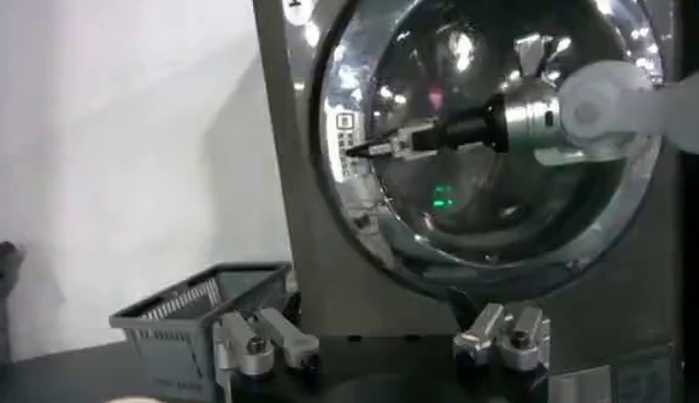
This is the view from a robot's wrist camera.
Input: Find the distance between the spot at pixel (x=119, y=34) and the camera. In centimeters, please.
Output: 126 cm
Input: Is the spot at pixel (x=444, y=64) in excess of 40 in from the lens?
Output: nope
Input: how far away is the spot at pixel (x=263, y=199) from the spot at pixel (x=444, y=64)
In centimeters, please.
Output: 81 cm
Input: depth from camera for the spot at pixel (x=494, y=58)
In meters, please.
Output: 0.63 m
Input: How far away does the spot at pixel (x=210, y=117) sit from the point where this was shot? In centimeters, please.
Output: 128 cm
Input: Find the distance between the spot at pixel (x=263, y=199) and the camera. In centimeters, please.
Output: 129 cm
